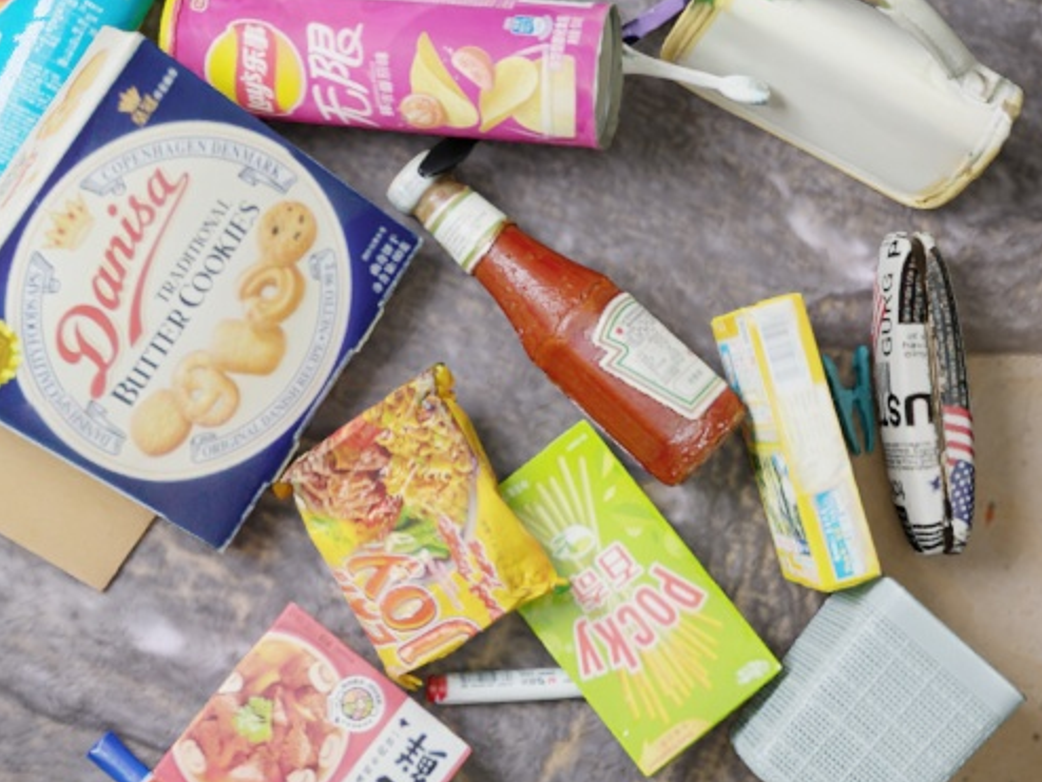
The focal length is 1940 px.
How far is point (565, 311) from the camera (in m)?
0.92
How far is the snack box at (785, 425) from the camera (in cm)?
94.4
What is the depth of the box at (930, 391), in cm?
96.6
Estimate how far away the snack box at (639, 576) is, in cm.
94.6
